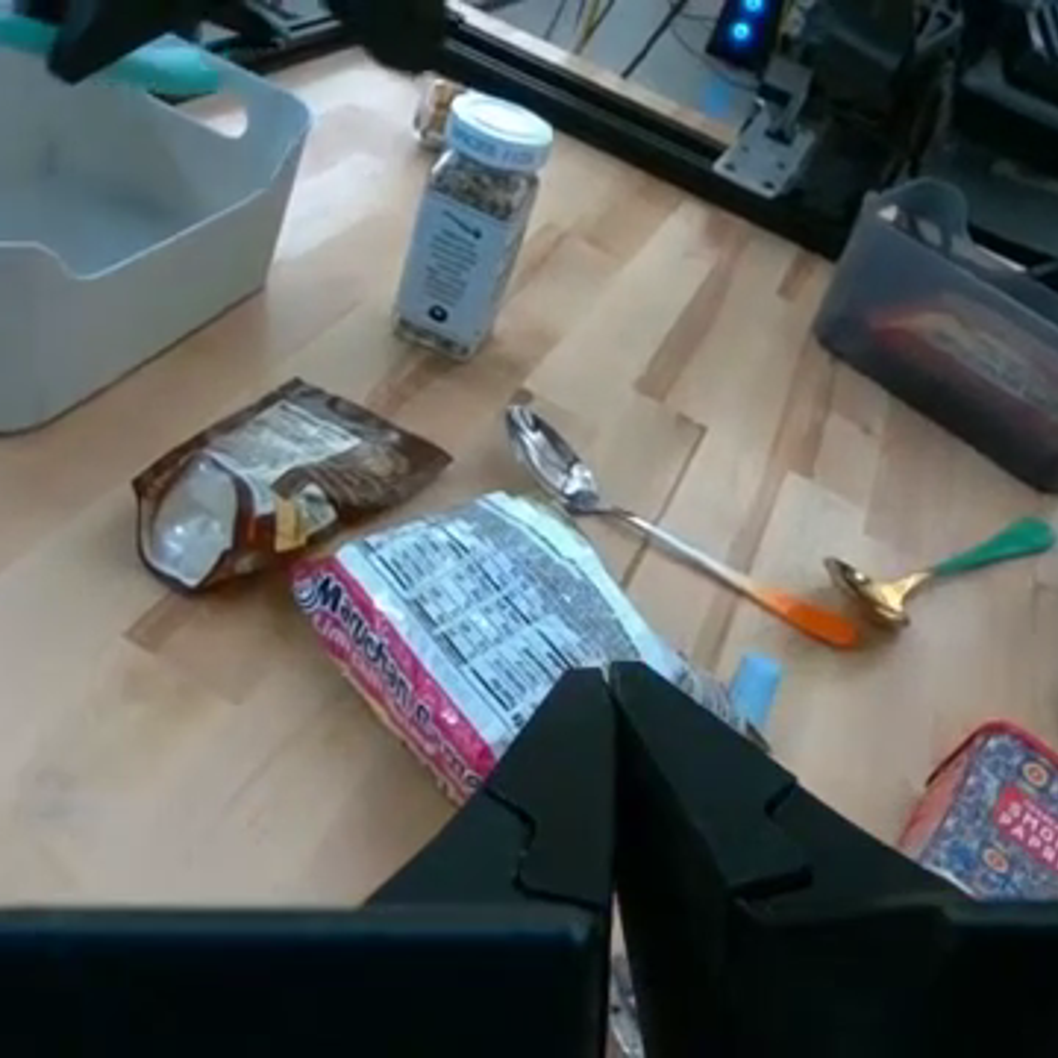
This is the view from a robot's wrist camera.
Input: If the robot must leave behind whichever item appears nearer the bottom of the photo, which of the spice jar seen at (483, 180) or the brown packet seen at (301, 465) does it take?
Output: the spice jar
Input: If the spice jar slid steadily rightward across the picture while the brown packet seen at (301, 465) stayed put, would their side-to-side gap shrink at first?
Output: no
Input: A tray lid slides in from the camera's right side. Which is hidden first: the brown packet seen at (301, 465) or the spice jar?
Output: the spice jar
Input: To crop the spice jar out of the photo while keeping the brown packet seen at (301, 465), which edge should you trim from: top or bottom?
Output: top
